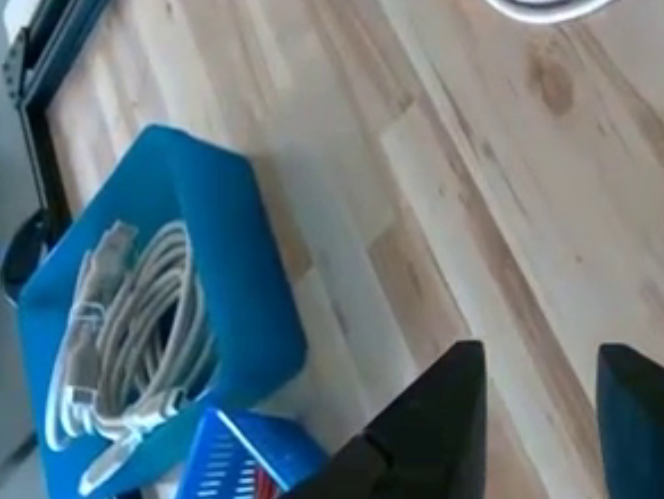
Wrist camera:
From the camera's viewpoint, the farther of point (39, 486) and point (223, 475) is point (39, 486).
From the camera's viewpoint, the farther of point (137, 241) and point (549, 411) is point (137, 241).
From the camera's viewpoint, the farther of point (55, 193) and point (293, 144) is point (55, 193).
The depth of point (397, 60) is 43.1 centimeters.
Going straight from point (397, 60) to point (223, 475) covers 27.5 centimeters.
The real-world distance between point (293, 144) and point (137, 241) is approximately 17.5 centimeters.
